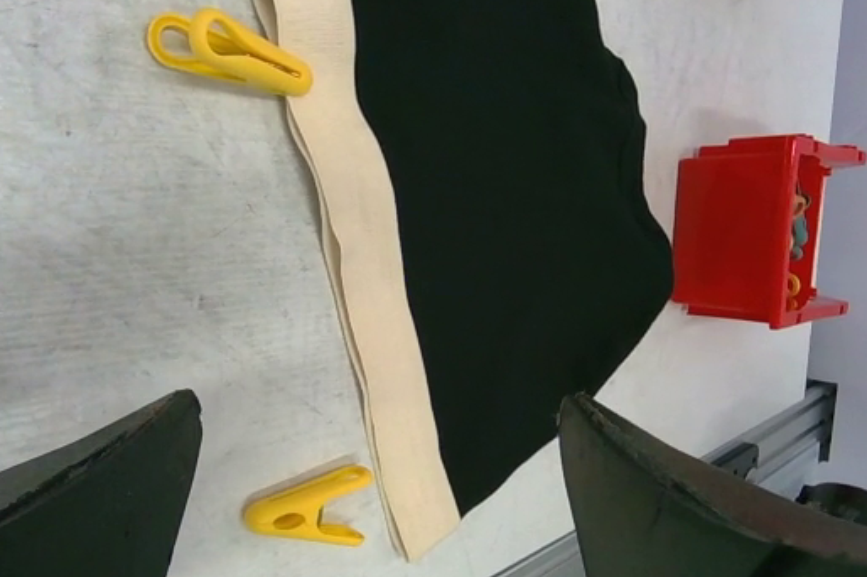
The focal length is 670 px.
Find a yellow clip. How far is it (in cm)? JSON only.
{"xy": [233, 53], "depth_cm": 22.5}
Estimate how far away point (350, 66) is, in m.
0.266
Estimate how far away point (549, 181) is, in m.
0.350
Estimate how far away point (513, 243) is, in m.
0.342
